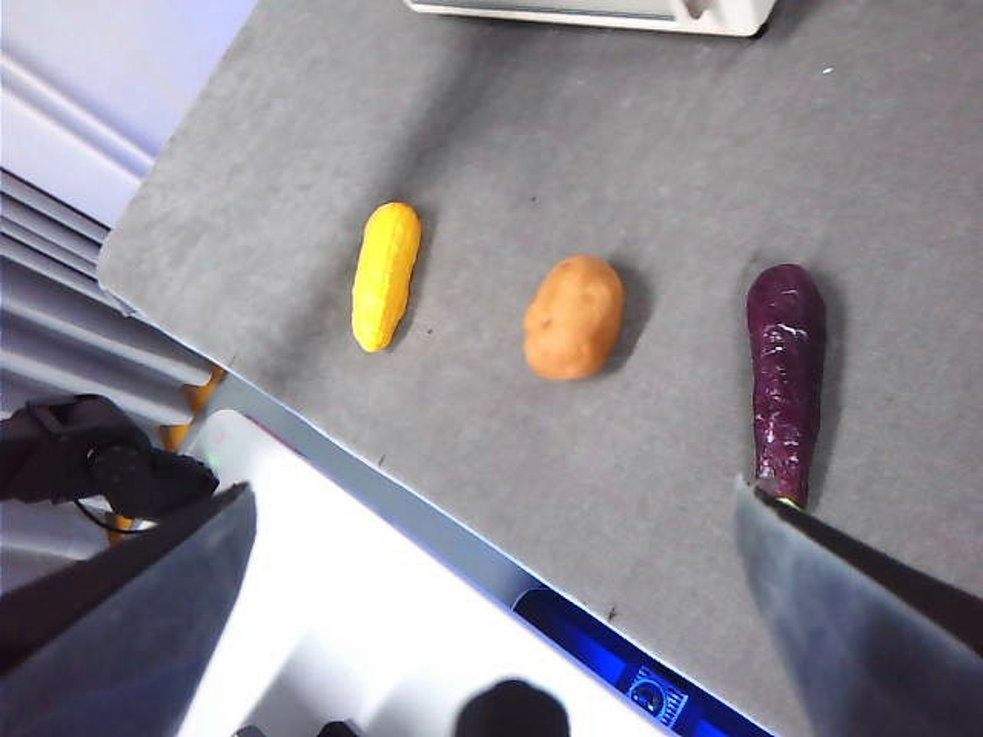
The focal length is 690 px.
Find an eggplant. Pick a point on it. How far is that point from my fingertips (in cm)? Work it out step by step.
Where the fingertips would meet: pixel (503, 500), depth ≈ 13.4 cm
Eggplant: pixel (787, 376), depth ≈ 39.4 cm
Ahead = object depth - fingertip depth = 39.4 - 13.4 = 26.0 cm
Right of the fingertips ≈ 16.1 cm
Down from the fingertips ≈ -2.0 cm
Distance = √(ahead² + right² + down²) = √(26.0² + 16.1² + (-2.0)²) = 30.6 cm
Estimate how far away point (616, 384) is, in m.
0.480
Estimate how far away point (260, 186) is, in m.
0.746
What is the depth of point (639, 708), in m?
0.410
